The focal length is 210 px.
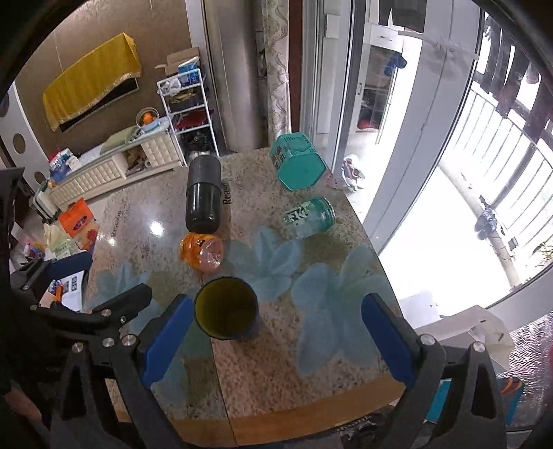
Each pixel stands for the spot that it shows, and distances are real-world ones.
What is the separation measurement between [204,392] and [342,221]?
0.412 meters

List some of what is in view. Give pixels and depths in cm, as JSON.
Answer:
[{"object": "worktop", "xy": [311, 397], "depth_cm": 25.1}]

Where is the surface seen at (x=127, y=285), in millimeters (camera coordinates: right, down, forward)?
(-316, 104, 353)

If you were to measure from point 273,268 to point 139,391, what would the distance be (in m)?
0.331

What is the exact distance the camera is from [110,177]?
1.480 meters

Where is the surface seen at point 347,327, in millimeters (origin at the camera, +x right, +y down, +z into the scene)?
(112, 149, 310)

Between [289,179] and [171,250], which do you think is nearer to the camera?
[171,250]

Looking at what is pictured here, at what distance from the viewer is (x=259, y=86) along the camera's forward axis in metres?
1.348

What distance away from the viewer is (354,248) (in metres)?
0.390

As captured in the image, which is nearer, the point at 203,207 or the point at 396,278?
the point at 203,207

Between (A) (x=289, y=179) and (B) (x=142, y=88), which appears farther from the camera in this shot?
(B) (x=142, y=88)

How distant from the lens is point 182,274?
369 mm

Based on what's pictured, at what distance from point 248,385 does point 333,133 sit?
1.207m

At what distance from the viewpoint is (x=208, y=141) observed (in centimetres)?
161.6

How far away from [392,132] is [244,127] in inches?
54.31

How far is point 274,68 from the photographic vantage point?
3.588 ft

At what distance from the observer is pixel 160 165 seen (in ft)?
5.226

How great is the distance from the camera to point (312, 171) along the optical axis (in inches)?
17.24
